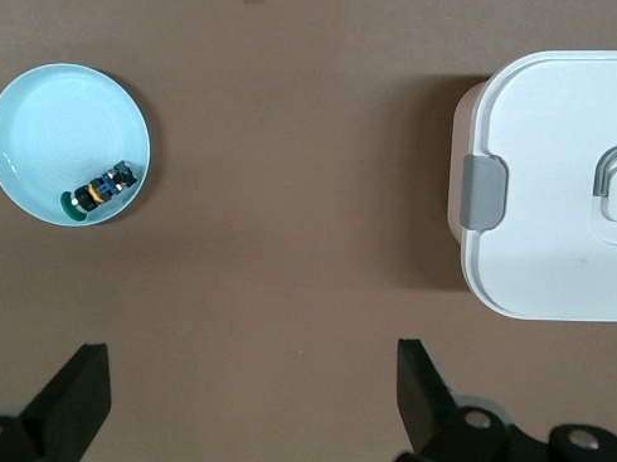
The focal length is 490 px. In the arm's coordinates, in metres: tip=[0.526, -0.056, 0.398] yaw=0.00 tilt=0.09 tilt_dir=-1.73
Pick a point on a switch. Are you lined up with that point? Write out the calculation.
Switch: pixel (103, 188)
Spot straight below the gripper: (283, 156)
Error right in the picture ≈ -0.196 m
Error up in the picture ≈ -0.026 m
Picture right, in the arm's axes = (cos(yaw), sin(yaw)) = (cos(0.00), sin(0.00)) = (1.000, 0.000)
Picture up, in the arm's axes = (-sin(yaw), cos(yaw)) = (0.000, 1.000)
Move = error right × picture right + error up × picture up = -0.196 × (1.000, 0.000) + (-0.026) × (0.000, 1.000) = (-0.196, -0.026) m
Goal = tip + move = (0.526, -0.056) + (-0.196, -0.026) = (0.330, -0.082) m
Distance to move = √((-0.196)² + (-0.026)²) = 0.198 m
Lined up (within 0.02 m)? 0.198 ≥ 0.02, so no
